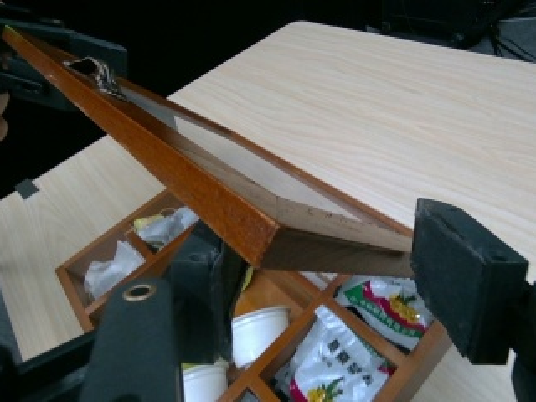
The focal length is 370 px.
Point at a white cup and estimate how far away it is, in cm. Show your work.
Location: (260, 325)
Edge pixels: (241, 315), (270, 344)
Size in pixels = sqrt((270 - 241)^2 + (344 - 315)^2) = 41 px
Physical size: about 2.5 cm
Distance from the camera = focal length * physical size / size in pixels = 370 * 2.5 / 41 = 22.6 cm
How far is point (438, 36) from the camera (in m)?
1.674
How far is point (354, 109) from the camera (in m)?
0.450
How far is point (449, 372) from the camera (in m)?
0.232
